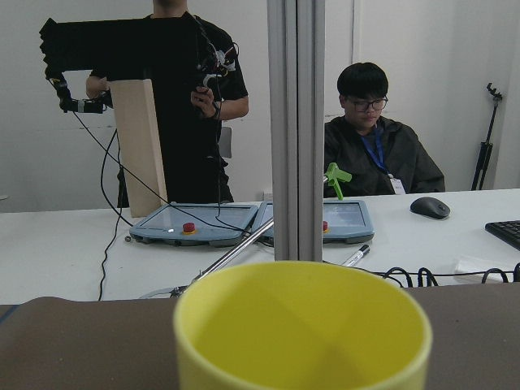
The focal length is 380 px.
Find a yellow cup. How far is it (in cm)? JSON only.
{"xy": [304, 325], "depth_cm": 13.5}
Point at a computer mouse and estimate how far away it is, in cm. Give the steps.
Position in the image: (428, 206)
Endpoints: (428, 216), (432, 197)
Apparent size = √((432 - 428)² + (216 - 197)²) = 19 px
Physical size ≈ 5.7 cm
Distance from the camera = focal length · physical size / apparent size = 380 · 5.7 / 19 = 114.0 cm
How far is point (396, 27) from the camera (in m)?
2.27
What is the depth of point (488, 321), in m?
0.46
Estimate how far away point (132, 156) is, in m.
1.09
